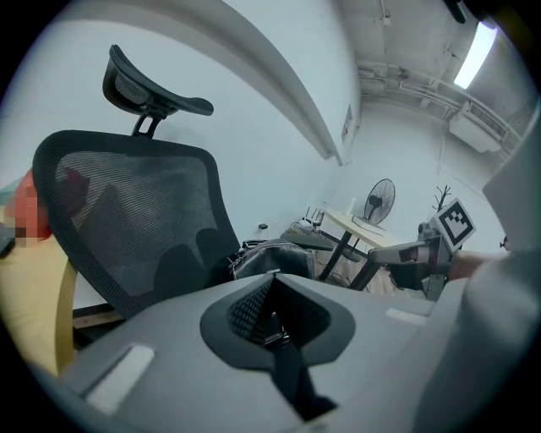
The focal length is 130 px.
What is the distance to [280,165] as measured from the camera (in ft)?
3.087

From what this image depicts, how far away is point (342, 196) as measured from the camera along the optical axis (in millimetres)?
2134

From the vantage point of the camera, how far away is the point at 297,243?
502mm

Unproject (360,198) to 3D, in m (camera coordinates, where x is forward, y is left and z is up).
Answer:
(1.943, -1.542, 0.303)

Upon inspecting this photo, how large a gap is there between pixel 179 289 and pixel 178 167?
32.0 centimetres

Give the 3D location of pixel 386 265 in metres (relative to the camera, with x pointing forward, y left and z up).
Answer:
(0.166, -0.197, -0.085)

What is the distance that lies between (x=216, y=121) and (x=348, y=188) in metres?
2.276

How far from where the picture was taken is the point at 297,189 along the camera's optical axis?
4.402 ft

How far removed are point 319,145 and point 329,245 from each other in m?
1.251

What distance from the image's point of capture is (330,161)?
5.591ft

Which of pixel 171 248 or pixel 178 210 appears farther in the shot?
pixel 178 210

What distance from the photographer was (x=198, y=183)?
372 millimetres

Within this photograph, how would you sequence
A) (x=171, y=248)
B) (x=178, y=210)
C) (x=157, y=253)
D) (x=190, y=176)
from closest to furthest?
1. (x=157, y=253)
2. (x=171, y=248)
3. (x=178, y=210)
4. (x=190, y=176)

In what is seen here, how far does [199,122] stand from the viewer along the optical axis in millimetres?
405

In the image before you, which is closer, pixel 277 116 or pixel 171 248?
pixel 171 248

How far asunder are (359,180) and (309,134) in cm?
147.2

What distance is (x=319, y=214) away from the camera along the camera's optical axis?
1.777m
